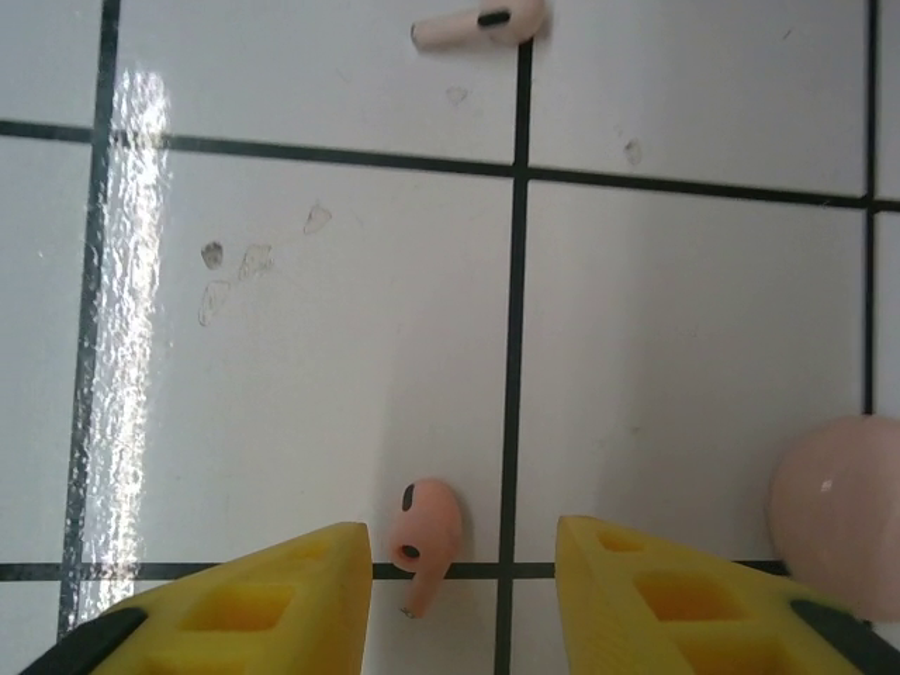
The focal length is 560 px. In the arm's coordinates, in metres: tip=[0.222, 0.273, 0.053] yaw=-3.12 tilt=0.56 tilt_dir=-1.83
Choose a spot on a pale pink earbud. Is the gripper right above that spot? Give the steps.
Pale pink earbud: at (426, 533)
Going straight down, the gripper lands at: (436, 507)
Gap right in the picture ≈ -0.003 m
Gap up in the picture ≈ -0.005 m
Picture right, in the arm's axes = (cos(yaw), sin(yaw)) = (cos(-3.12), sin(-3.12)) = (-1.000, -0.022)
Picture up, in the arm's axes = (-sin(yaw), cos(yaw)) = (0.022, -1.000)
Move = gap right · picture right + gap up · picture up = -0.003 · (-1.000, -0.022) + (-0.005) · (0.022, -1.000) = (0.003, 0.005) m
Goal = tip + move = (0.222, 0.273) + (0.003, 0.005) = (0.225, 0.278) m
Length of the move = √(0.003² + 0.005²) = 0.006 m
Lined up (within 0.02 m)? 0.006 < 0.02, so yes
